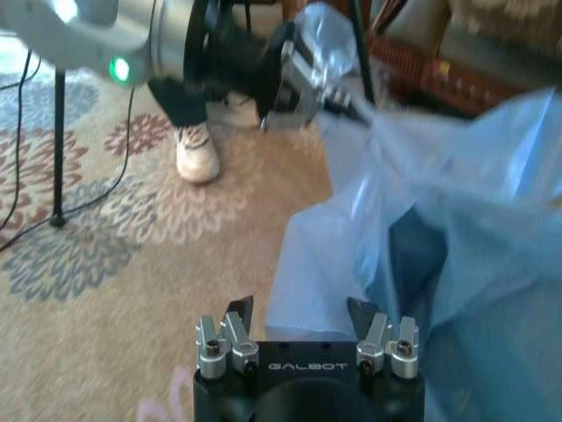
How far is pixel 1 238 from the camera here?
0.665 metres

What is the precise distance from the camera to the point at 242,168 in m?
0.824

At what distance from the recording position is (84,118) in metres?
1.015

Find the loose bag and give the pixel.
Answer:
(438,220)

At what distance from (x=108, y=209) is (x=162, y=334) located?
0.351 meters

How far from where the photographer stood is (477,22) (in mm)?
696

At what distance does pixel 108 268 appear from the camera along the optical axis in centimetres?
60.8

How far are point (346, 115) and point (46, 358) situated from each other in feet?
1.899

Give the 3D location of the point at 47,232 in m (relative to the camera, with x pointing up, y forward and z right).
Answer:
(-0.027, 0.676, -0.563)

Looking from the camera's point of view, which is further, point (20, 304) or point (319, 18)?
point (319, 18)

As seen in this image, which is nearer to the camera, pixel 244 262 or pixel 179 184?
pixel 244 262

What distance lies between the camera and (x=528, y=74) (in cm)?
70.5

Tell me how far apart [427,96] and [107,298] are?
1082 mm

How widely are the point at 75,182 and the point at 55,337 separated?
1.326 feet

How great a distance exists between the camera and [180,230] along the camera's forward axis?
2.206ft

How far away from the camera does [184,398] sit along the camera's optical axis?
1.476 feet

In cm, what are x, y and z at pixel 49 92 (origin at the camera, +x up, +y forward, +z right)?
(37.1, 112.3, -92.8)

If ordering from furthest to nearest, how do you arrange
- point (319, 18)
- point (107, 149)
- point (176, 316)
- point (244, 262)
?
1. point (319, 18)
2. point (107, 149)
3. point (244, 262)
4. point (176, 316)
